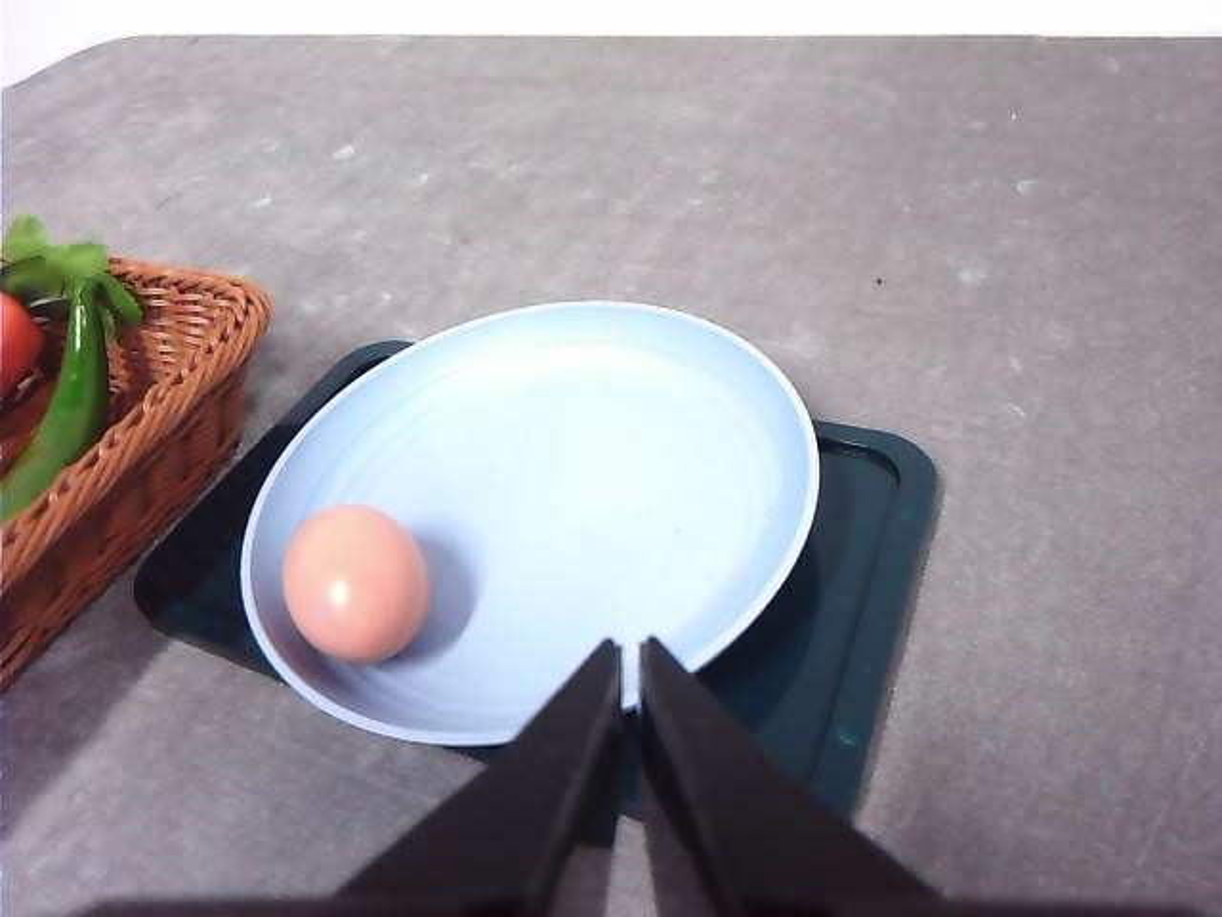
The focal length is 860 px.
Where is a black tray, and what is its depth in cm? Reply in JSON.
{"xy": [804, 677], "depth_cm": 26.1}
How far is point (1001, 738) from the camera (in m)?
0.244
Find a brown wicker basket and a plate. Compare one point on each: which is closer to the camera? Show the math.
Brown wicker basket: at (111, 482), depth ~ 29.0 cm
Plate: at (596, 467), depth ~ 32.8 cm
Comparison: 29.0 < 32.8
Closer to the camera: brown wicker basket
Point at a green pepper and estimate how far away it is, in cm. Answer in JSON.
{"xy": [73, 419], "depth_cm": 35.1}
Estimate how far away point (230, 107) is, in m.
0.655
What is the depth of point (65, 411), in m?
0.351
